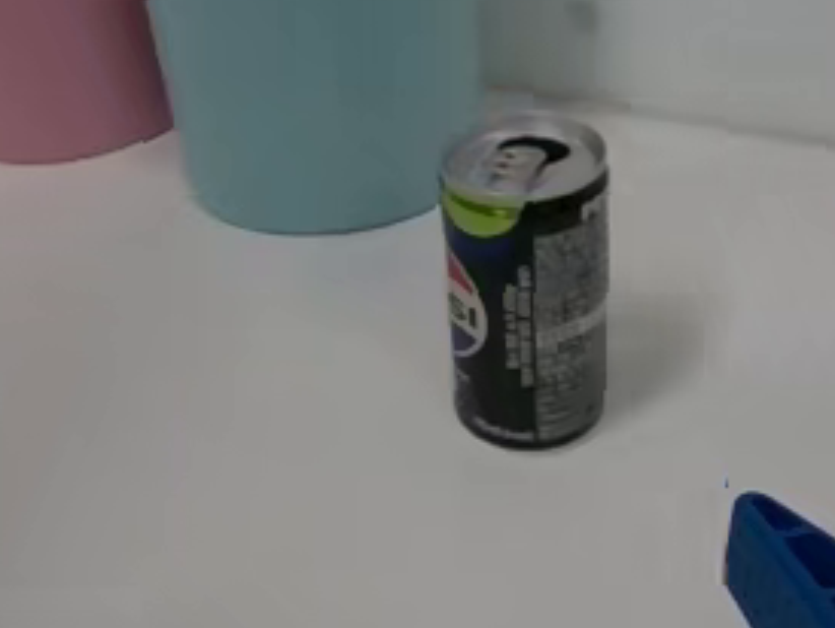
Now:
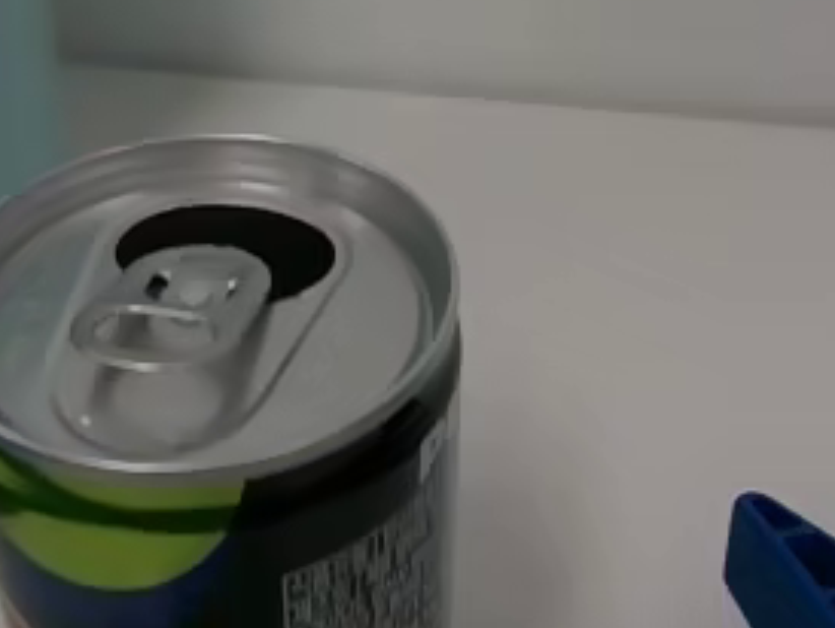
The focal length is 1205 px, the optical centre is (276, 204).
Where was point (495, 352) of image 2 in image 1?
[693, 257]
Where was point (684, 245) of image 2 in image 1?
[824, 220]
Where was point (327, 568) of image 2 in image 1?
[549, 240]
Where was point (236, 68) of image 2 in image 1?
[586, 101]
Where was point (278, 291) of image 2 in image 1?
[549, 160]
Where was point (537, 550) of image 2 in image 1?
[684, 336]
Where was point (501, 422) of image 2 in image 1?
[685, 286]
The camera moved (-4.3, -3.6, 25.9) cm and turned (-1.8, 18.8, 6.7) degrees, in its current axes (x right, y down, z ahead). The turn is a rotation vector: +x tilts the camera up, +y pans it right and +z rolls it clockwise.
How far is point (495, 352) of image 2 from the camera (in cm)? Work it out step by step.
In image 1: (693, 257)
Lens distortion: small
With the camera's turn undone = (693, 257) rotated by (1.8, -18.8, -6.7) degrees = (284, 193)
Shift in x = 284 - 495 = -211 px
Pixels from centre = 284 - 276 = 8 px
Depth = (focal length * move right - pixels from centre * move ahead) / shift = (1205 * (-4.3) - 8 * 25.9) / (-211) = (-5181.5 - 207.2) / (-211) = -5388.7 / (-211) = 25.5 cm
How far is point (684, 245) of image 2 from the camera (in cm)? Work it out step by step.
In image 1: (824, 220)
Lens distortion: small
With the camera's turn undone = (824, 220) rotated by (1.8, -18.8, -6.7) degrees = (393, 145)
Shift in x = 393 - 684 = -291 px
Pixels from centre = 393 - 276 = 117 px
Depth = (focal length * move right - pixels from centre * move ahead) / shift = (1205 * (-4.3) - 117 * 25.9) / (-291) = (-5181.5 - 3030.3) / (-291) = -8211.8 / (-291) = 28.2 cm
